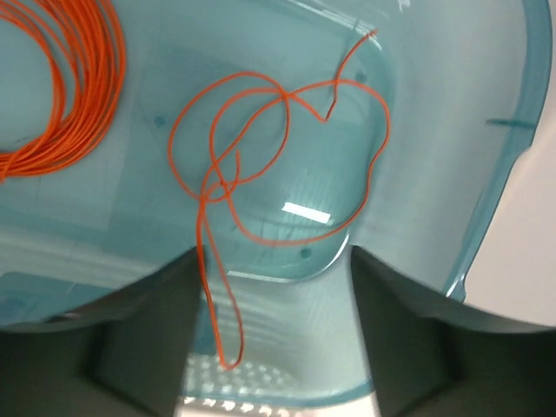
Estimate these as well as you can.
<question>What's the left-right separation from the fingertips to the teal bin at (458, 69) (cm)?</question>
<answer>13 cm right.</answer>
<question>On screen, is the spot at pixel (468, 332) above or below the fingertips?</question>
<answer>Below.</answer>
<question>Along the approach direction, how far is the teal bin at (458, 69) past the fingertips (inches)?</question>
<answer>6 in.</answer>
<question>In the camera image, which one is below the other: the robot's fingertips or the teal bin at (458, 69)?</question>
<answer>The robot's fingertips.</answer>
